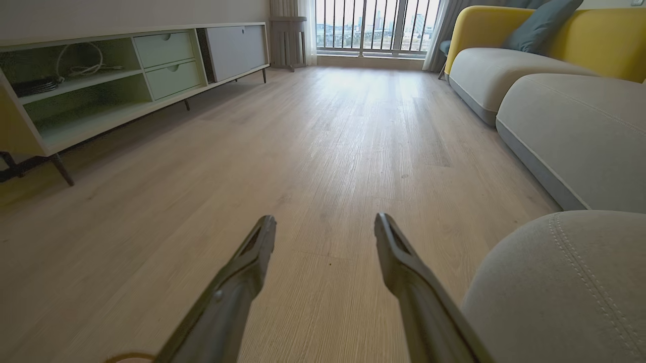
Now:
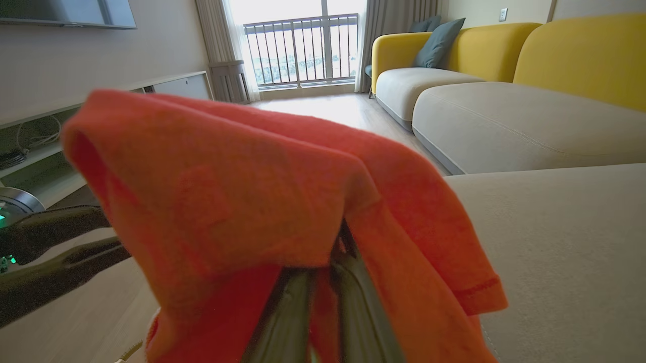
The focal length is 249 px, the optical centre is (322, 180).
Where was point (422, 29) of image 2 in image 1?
[521, 5]
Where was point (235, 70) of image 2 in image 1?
[296, 28]
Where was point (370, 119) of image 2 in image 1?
[438, 104]
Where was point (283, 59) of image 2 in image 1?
[350, 22]
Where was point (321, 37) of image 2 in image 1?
[396, 3]
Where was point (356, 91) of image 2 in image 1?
[424, 68]
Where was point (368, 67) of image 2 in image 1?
[445, 43]
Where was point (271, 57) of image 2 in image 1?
[336, 18]
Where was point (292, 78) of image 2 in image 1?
[355, 45]
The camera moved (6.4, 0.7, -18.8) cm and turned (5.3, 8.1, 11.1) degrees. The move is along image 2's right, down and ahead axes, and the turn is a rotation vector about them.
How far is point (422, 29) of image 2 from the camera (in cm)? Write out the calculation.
Match in image 1: (521, 5)
Lens distortion: too large to triangulate
Depth by eye ≈ 291.2 cm
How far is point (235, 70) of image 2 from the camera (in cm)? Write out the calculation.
Match in image 1: (296, 28)
Lens distortion: small
With the camera's turn undone = (296, 28) rotated by (-5.3, -8.1, -11.1) degrees = (236, 65)
Parallax in y = 65 - 70 = -5 px, too small to triangulate
Depth by eye ≈ 306.1 cm
